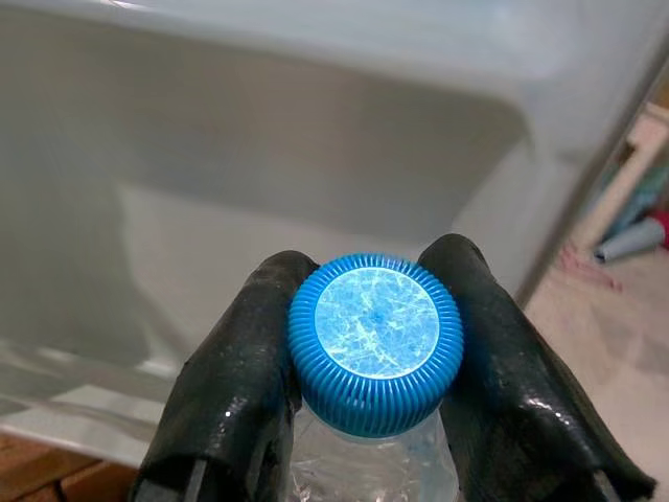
Prompt: Depth estimate for the surface at (143, 278), please. Roughly is fine. Spell it out.
Response: three hundred ten millimetres

Prompt: So how far is the ribbed blue screw cap at pixel (374, 354) from the surface at (279, 281)? Roughly is fine. Spell it out.
Response: twenty-two millimetres

Prompt: How far back from the lens is the surface at (66, 471)? Roughly is fine. Spell it out.
Response: four hundred thirty-two millimetres

Prompt: i need the depth for the surface at (481, 325)
Roughly is fine. Spell it out.
Response: sixty-eight millimetres

Prompt: For my depth test, please say which of the surface at (147, 344) and the ribbed blue screw cap at pixel (374, 354) is the farther object.
Response: the surface at (147, 344)

Prompt: Quick one: depth of the surface at (244, 313)? Roughly is fine. Spell it out.
Response: sixty-nine millimetres

